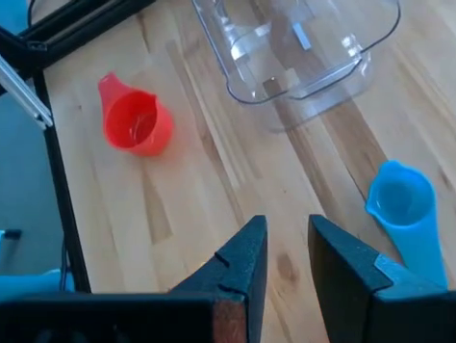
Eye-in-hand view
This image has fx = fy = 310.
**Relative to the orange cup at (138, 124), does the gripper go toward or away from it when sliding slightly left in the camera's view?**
toward

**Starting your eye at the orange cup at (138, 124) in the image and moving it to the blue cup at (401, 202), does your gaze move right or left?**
right

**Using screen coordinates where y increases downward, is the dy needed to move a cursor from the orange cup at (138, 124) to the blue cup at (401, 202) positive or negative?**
positive

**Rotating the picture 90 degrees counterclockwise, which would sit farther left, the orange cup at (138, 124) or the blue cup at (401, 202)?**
the orange cup

